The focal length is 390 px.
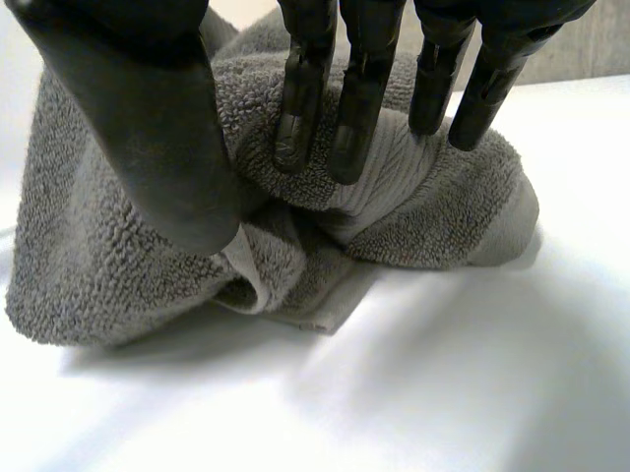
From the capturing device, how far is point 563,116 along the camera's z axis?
0.418 metres

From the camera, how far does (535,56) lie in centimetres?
60.5

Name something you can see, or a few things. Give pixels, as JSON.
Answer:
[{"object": "towel", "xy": [118, 265]}]

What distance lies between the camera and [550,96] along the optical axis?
513mm

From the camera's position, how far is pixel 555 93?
1.724 feet
